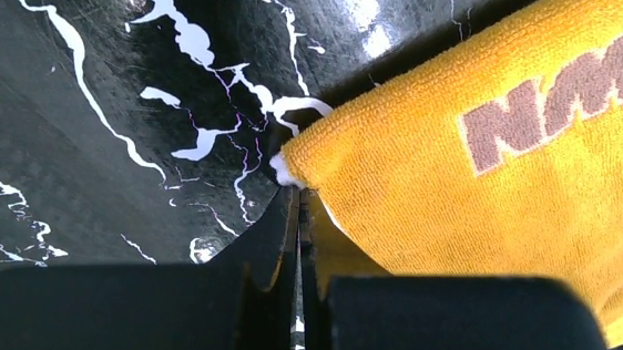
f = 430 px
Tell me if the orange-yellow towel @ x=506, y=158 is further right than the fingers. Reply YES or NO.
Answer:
YES
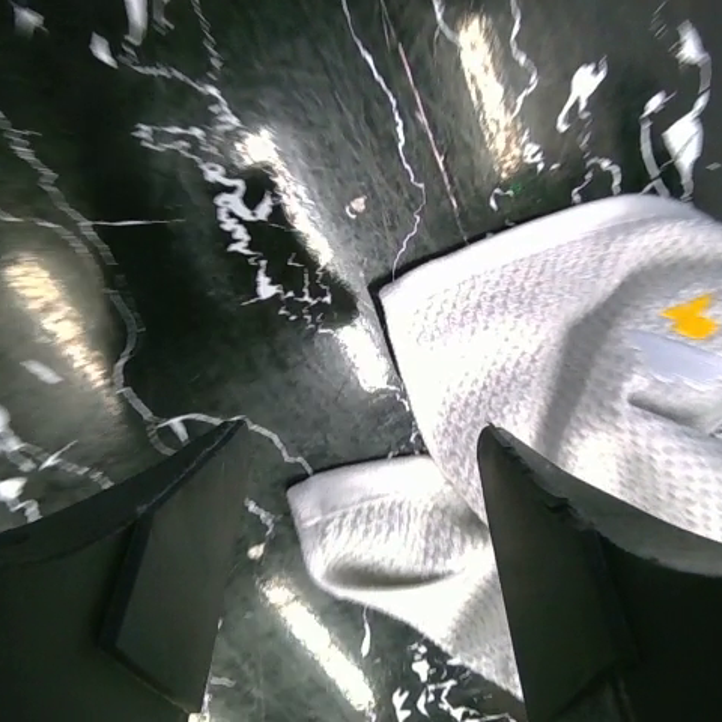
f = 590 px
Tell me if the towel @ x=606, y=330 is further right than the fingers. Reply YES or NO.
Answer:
YES
